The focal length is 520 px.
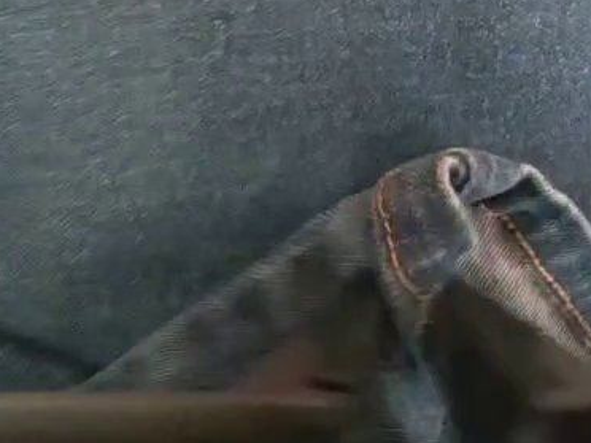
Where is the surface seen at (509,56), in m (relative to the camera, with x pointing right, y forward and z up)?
(0.046, 0.104, 0.035)

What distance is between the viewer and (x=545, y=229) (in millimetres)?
103

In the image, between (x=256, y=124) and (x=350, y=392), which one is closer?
(x=350, y=392)

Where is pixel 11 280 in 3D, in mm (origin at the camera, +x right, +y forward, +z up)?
(-60, 118, -12)

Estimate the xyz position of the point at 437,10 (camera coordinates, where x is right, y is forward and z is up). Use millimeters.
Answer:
(30, 105, 45)

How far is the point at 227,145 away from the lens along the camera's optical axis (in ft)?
0.369

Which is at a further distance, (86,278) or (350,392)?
(86,278)

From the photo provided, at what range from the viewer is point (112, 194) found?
0.115 m

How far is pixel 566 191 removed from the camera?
0.104 metres

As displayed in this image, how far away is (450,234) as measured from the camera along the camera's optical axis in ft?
0.317

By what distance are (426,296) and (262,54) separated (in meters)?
0.061

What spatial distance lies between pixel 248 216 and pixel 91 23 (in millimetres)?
53

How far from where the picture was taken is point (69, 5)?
4.45 inches

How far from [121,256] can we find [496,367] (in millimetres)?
83

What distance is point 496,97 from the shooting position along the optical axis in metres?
0.106

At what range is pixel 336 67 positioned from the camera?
4.28 inches

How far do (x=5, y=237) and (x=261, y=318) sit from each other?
59mm

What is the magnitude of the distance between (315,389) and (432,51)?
77 millimetres

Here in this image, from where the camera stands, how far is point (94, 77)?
0.115 m
